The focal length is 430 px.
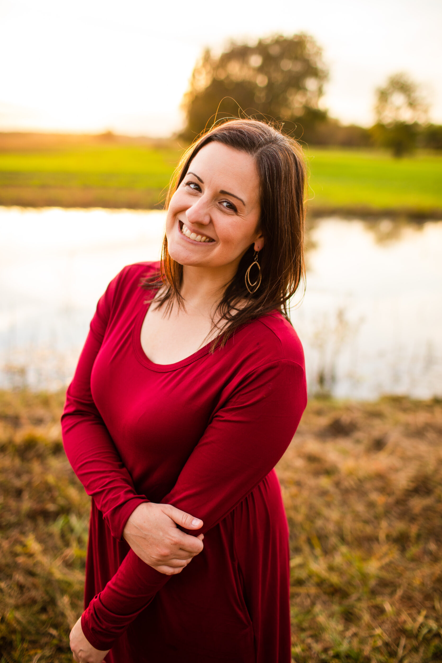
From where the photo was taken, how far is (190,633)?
1.22 m

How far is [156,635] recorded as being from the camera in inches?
49.3

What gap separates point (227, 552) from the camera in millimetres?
1176

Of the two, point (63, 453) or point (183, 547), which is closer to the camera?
point (183, 547)

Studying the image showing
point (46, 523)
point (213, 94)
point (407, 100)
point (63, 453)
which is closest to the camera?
point (46, 523)

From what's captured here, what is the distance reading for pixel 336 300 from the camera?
8.64m

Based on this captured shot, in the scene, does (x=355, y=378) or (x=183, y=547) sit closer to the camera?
(x=183, y=547)

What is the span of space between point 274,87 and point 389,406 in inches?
1065

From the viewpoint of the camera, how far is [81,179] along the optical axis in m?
17.7

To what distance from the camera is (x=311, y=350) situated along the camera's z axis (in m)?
6.07

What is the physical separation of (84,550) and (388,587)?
1655mm

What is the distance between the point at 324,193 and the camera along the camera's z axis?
69.4 feet

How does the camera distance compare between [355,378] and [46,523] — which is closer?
[46,523]

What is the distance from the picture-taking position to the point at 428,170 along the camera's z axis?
31.4 m

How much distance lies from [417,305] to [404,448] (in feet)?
19.2

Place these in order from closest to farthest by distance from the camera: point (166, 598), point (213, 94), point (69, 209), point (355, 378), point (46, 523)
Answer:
point (166, 598)
point (46, 523)
point (355, 378)
point (69, 209)
point (213, 94)

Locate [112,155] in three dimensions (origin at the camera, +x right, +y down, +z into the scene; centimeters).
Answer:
(-780, -1271, 3101)

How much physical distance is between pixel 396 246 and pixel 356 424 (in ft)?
38.8

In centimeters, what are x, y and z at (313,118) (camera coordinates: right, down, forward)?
(614, -1410, 2842)

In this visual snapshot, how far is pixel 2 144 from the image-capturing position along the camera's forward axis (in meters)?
16.1

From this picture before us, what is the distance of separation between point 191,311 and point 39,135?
74.3ft

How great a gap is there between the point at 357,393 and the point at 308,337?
122 centimetres

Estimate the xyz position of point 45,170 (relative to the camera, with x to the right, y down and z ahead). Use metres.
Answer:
(-7.13, -6.55, 17.46)
